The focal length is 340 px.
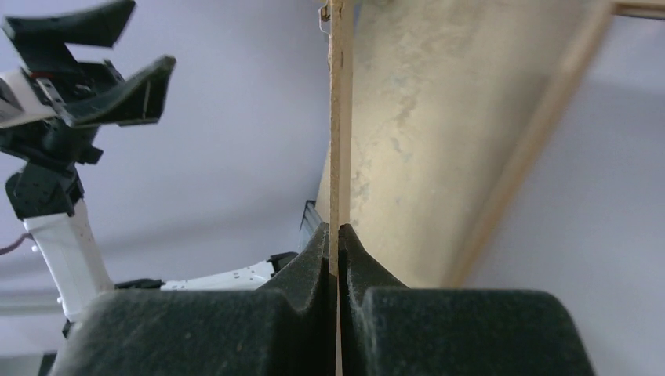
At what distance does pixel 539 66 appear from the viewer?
1.125ft

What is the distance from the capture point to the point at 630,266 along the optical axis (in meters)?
0.262

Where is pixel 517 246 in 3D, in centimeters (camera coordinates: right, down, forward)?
(18.6, 5.5, 35.4)

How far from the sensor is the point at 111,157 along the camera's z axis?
728 millimetres

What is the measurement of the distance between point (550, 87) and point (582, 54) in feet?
0.118

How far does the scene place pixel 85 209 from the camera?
482mm

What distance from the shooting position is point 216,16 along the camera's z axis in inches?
27.01

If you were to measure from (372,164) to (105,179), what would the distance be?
58.6 centimetres

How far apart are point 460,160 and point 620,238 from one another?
0.198 m

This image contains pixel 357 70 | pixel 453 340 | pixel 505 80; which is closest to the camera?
pixel 453 340

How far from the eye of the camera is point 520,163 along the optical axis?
14.05 inches

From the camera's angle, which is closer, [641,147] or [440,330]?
[440,330]

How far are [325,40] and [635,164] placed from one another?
2.166 feet

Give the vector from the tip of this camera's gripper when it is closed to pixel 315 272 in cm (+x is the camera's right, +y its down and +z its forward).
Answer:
(-0.4, 0.5, -6.1)

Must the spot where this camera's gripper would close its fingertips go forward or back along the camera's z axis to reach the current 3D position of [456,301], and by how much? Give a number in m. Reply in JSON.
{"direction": "back", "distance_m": 0.116}

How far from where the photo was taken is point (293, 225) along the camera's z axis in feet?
3.130

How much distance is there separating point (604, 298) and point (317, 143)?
689mm

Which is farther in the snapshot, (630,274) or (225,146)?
(225,146)

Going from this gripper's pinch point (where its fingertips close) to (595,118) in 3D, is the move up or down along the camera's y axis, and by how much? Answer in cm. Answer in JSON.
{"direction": "up", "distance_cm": 8.0}

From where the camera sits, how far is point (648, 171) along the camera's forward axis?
0.839 ft

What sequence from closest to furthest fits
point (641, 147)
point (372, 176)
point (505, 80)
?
1. point (641, 147)
2. point (505, 80)
3. point (372, 176)

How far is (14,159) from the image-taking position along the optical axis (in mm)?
638

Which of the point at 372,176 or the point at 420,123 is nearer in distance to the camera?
the point at 420,123

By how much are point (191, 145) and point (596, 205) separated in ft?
2.453

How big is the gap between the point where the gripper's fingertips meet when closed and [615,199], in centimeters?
25.9

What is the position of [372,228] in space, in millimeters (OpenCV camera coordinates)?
(61, 63, 628)

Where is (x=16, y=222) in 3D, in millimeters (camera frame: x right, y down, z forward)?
(-669, 59, 700)
